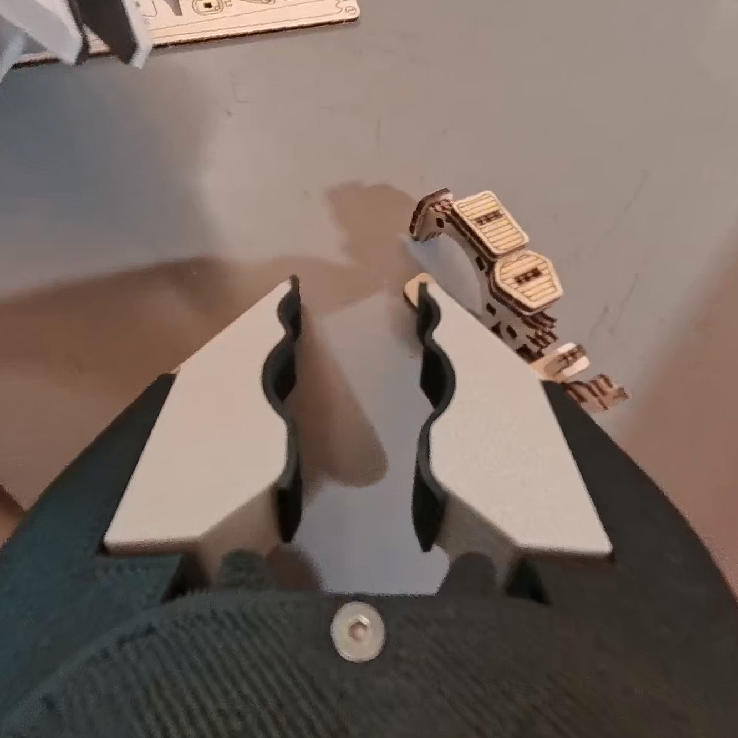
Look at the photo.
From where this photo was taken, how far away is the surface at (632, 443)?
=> 168 mm.
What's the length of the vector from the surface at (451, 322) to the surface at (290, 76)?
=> 139 mm.
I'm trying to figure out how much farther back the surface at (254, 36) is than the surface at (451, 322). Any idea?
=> 65 mm.
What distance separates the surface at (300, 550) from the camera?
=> 145 mm.
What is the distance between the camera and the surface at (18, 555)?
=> 63 mm.
